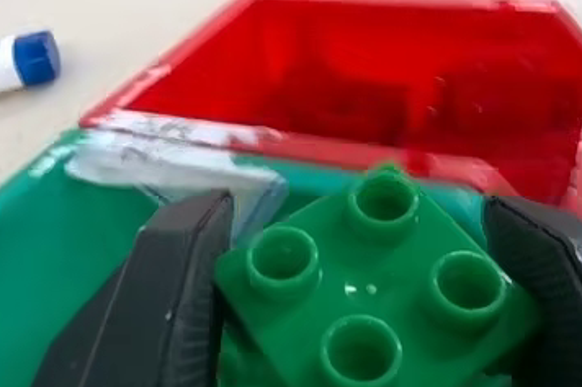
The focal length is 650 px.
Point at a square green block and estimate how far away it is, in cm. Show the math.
Position in the image: (375, 309)
Edge pixels: (280, 382), (493, 263)
Size in pixels = √((493 - 280)² + (382 - 263)²) = 244 px
Physical size ≈ 3.0 cm
Distance = focal length · physical size / size in pixels = 650 · 3.0 / 244 = 8.0 cm
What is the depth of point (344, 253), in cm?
8.8
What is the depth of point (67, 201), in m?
0.215
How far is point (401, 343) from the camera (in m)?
0.077
